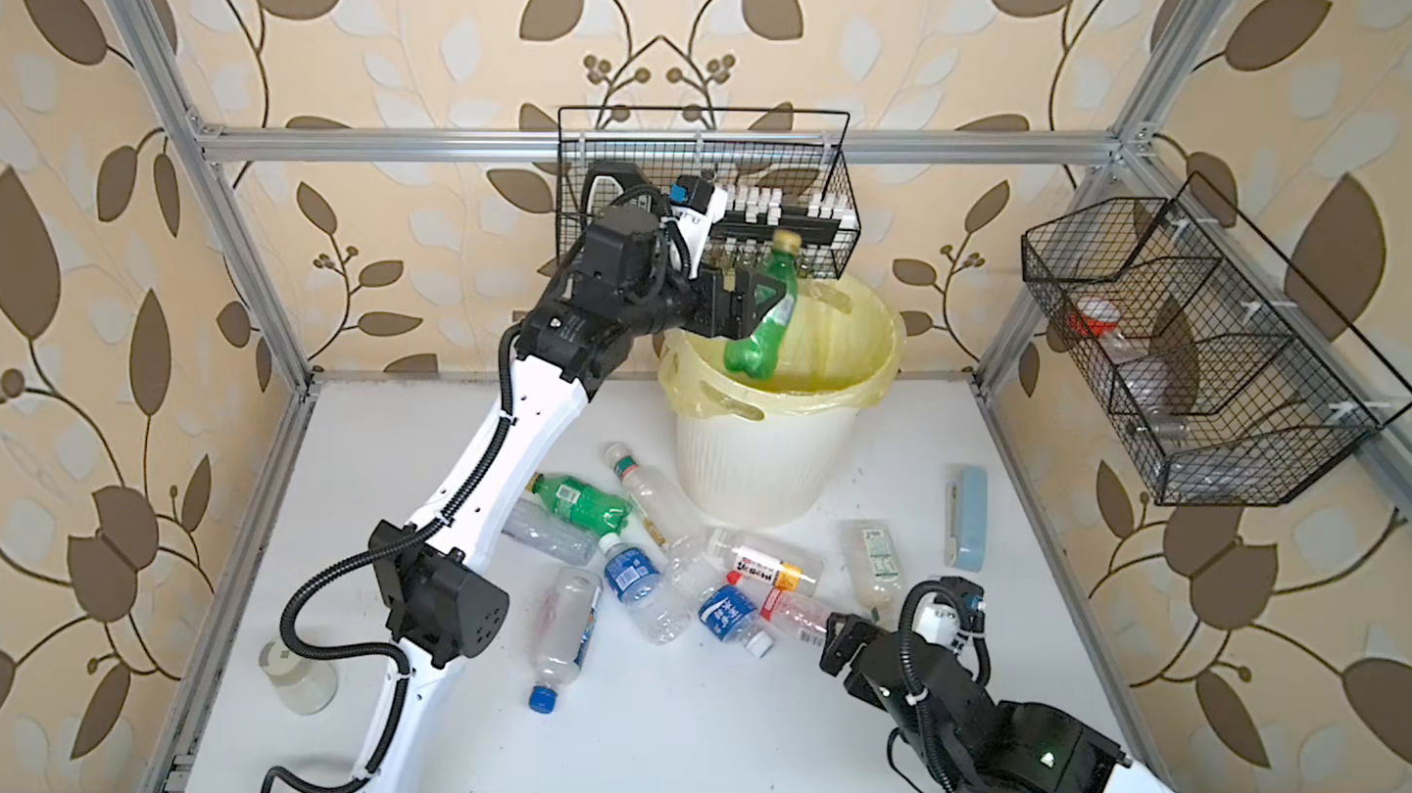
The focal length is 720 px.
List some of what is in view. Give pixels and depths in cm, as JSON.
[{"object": "clear bottle green red neck", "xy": [655, 502], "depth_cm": 102.6}, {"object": "white ribbed waste bin", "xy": [767, 463], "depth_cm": 91.6}]
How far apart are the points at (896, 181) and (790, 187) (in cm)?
15.4
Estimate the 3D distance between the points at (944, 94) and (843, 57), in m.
0.142
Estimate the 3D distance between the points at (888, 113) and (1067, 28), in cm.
20.2
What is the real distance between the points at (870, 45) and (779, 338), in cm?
37.0
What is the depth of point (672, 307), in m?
0.687
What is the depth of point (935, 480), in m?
1.083
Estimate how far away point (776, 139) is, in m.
0.910
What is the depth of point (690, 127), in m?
0.922
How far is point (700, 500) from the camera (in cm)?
106.0
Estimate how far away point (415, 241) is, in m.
1.063
